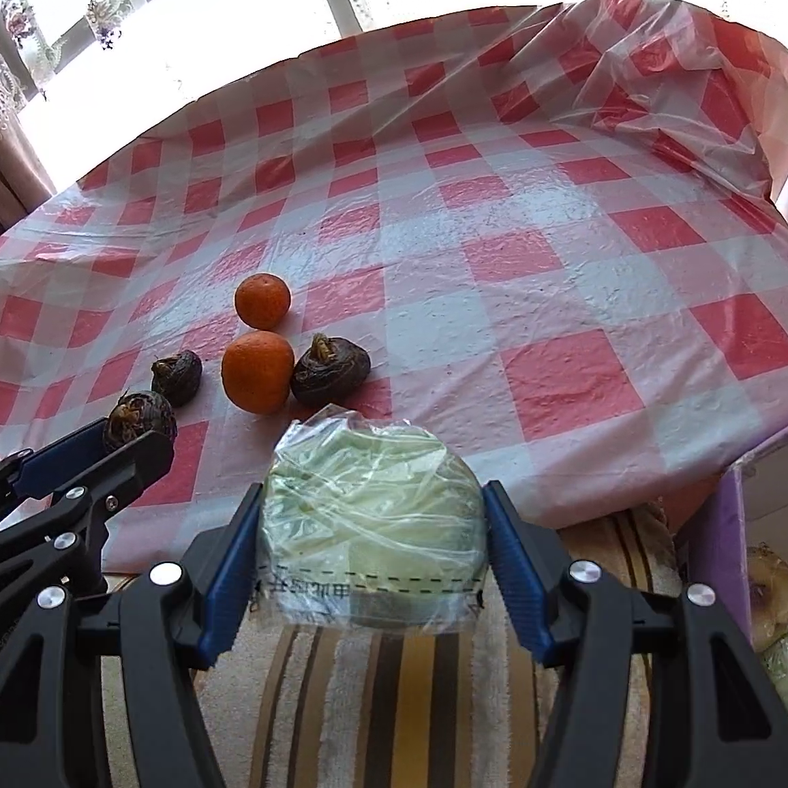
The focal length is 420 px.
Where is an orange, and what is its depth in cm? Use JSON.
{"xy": [260, 361], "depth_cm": 20.1}
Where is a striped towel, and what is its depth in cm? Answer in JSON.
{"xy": [328, 727], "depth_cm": 10.1}
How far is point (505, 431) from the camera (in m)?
0.175
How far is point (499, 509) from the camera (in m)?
0.103
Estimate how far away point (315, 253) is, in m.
0.333
